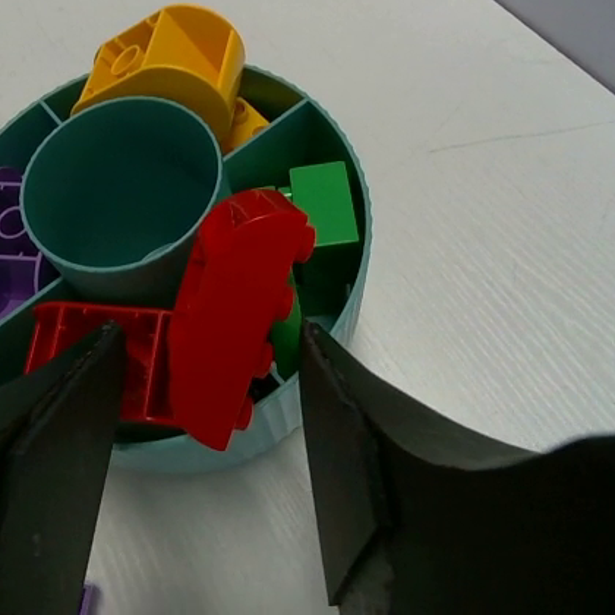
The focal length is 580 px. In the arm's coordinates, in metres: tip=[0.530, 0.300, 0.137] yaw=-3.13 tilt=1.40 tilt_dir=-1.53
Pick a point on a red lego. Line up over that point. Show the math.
Red lego: pixel (236, 292)
Spot straight below the gripper: (210, 335)
Gap right in the picture ≈ 0.009 m
Gap up in the picture ≈ 0.003 m
Picture right, in the arm's axes = (cos(yaw), sin(yaw)) = (cos(-3.13), sin(-3.13)) = (-1.000, -0.012)
Picture up, in the arm's axes = (-sin(yaw), cos(yaw)) = (0.012, -1.000)
Move = gap right × picture right + gap up × picture up = 0.009 × (-1.000, -0.012) + 0.003 × (0.012, -1.000) = (-0.009, -0.003) m
Goal = tip + move = (0.530, 0.300) + (-0.009, -0.003) = (0.521, 0.297) m
Length of the move = √((-0.009)² + (-0.003)²) = 0.009 m
Lined up to begin with (within 0.02 m)? 0.009 < 0.02, so yes
